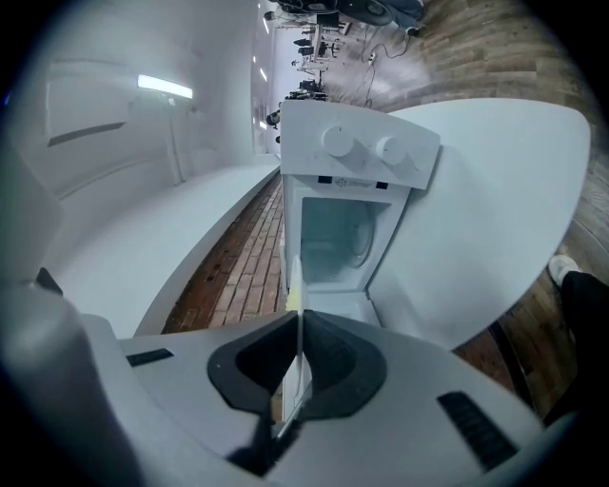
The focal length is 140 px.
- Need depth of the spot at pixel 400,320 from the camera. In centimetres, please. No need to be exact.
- Its depth is about 27 centimetres.
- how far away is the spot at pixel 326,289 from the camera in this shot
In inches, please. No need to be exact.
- 17 inches, roughly.
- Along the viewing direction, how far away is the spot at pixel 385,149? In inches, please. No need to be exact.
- I'd estimate 6 inches.
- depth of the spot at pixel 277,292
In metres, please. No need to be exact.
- Close to 0.55 metres.
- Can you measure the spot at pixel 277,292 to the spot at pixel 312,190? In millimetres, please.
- They're about 445 millimetres apart.
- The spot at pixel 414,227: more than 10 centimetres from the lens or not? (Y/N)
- Y
